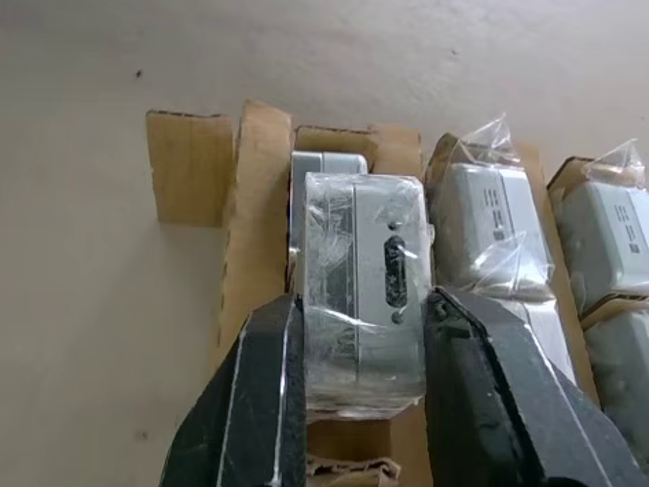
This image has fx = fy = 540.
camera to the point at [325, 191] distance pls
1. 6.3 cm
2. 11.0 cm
2

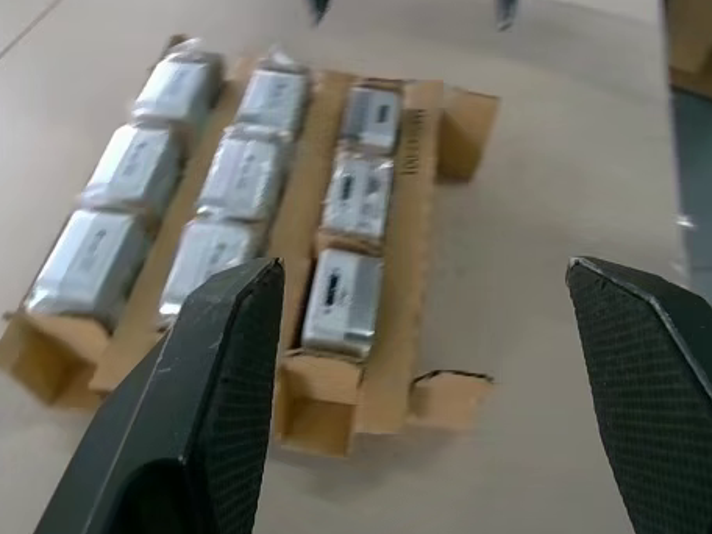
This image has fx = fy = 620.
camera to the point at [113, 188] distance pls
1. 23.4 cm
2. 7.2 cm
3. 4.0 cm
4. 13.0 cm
1

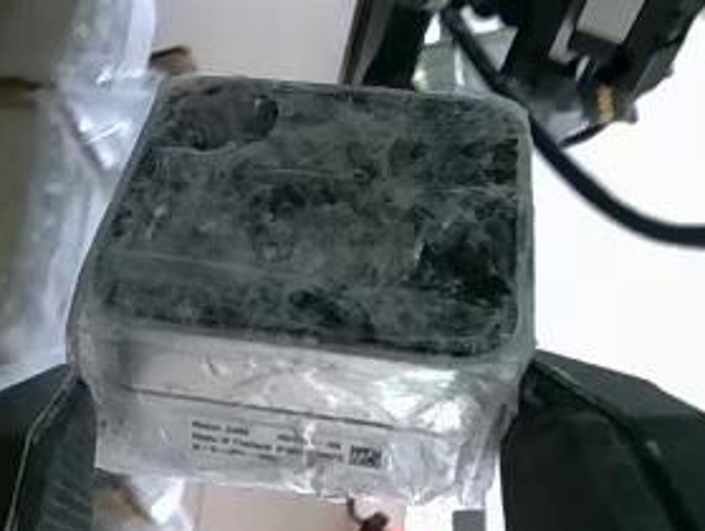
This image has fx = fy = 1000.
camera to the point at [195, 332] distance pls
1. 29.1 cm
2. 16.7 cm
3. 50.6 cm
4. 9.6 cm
4

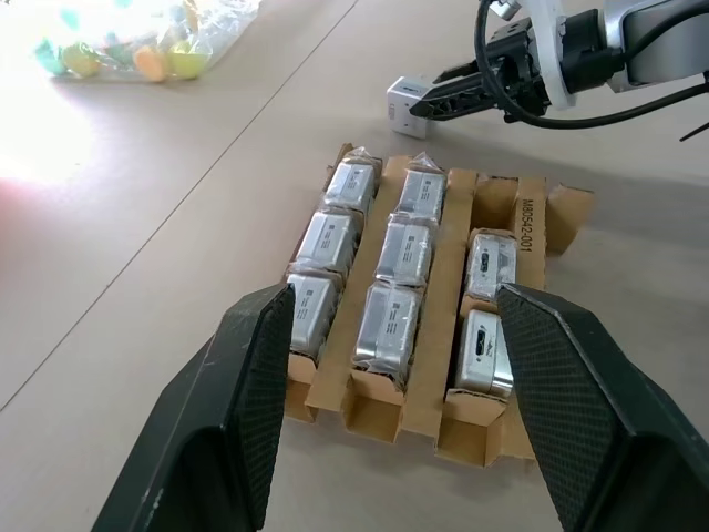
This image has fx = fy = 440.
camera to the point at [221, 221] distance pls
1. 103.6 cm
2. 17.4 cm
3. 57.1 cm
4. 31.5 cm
4

